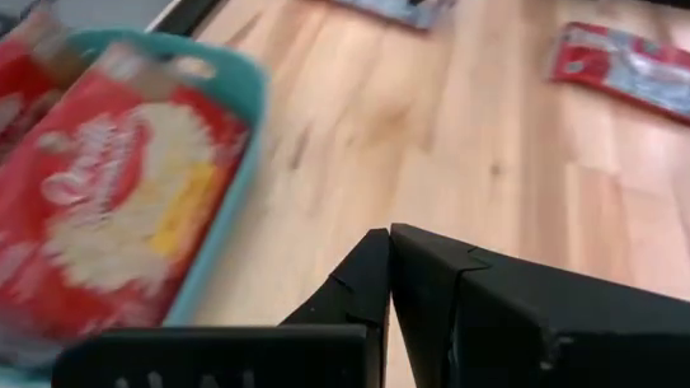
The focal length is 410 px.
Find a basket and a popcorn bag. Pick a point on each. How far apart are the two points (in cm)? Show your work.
Basket: pixel (234, 87), depth ≈ 27.1 cm
Popcorn bag: pixel (73, 237), depth ≈ 18.3 cm
Gap in the image plane ≈ 9.8 cm
Depth gap = 27.1 - 18.3 = 8.8 cm
Distance = √(gap in the image plane² + depth gap²) = √(9.8² + 8.8²) = 13.2 cm
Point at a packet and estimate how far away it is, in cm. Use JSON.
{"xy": [648, 73], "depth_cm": 40.6}
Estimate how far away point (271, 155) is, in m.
0.318
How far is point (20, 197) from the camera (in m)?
0.178
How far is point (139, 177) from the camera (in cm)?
21.1
